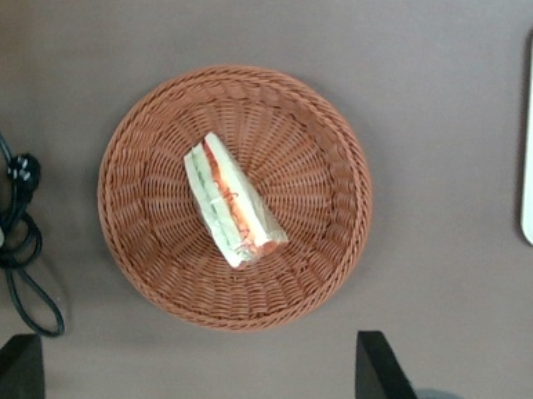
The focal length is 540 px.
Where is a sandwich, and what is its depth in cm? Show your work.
Location: (229, 202)
Endpoints: (202, 218), (252, 185)
Apparent span = √((252 − 202)² + (218 − 185)²) = 60 px
Real span ≈ 5.9 cm
Depth = focal length × real span ÷ apparent span = 540 × 5.9 ÷ 60 = 53.1 cm
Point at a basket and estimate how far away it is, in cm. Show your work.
Location: (149, 264)
Endpoints: (97, 198), (370, 198)
Apparent span = 370 − 97 = 273 px
Real span ≈ 29.2 cm
Depth = focal length × real span ÷ apparent span = 540 × 29.2 ÷ 273 = 57.8 cm
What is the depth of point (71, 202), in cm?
63.7
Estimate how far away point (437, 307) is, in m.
0.645
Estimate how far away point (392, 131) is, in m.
0.608
